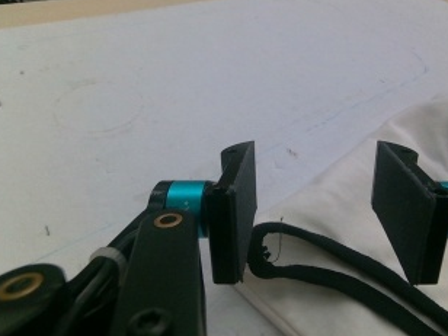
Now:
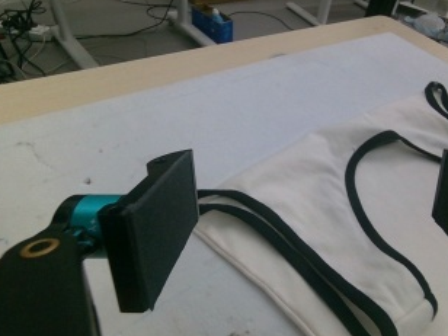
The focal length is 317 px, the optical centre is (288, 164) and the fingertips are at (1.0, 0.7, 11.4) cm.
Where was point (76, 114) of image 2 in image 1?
[0, 35]
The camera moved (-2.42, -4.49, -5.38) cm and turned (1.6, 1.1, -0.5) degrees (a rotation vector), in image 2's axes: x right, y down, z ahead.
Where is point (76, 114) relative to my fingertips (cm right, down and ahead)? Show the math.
Same point in image 1: (0, 35)
Lens distortion: small
Corrected for the turn = (0, 35) rotated by (-1.6, -1.1, 0.5) degrees = (-7, 40)
Parallax in x = -7 - 76 = -83 px
Pixels from centre = -7 - 288 = -295 px
Depth = (focal length · move right - pixels from centre · move ahead) / parallax = (317 · (-2.42) - (-295) · (-5.38)) / (-83) = (-767.14 - 1587.1) / (-83) = -2354.24 / (-83) = 28.4 cm
Right of the camera ≈ -19.2 cm
Down from the camera ≈ -4.5 cm
From the fingertips = (right, down, depth) - fingertips = (-19.2, -4.5, 28.4) - (1.0, 0.7, 11.4) = (-20.2, -5.2, 17.0) cm
Between the fingers? no
